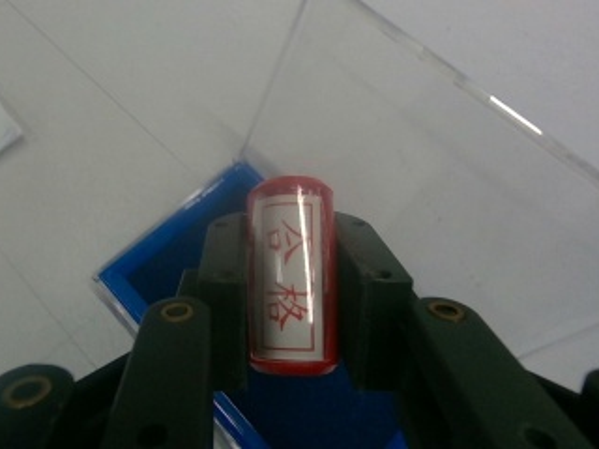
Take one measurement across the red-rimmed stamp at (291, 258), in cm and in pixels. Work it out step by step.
Physical span ≈ 4.3 cm
Opposite edges: (290, 176), (293, 374)
Span in the image = √((293 - 290)² + (374 - 176)²) = 198 px
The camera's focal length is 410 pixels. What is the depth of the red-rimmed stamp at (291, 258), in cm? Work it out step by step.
Depth = focal length × physical span / span in the image = 410 × 4.3 / 198 = 8.9 cm
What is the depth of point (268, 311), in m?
0.087
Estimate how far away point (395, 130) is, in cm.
21.9
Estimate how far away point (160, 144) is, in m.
0.212
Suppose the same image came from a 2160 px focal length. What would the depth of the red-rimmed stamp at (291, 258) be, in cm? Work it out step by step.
Depth = focal length × physical span / span in the image = 2160 × 4.3 / 198 = 46.9 cm
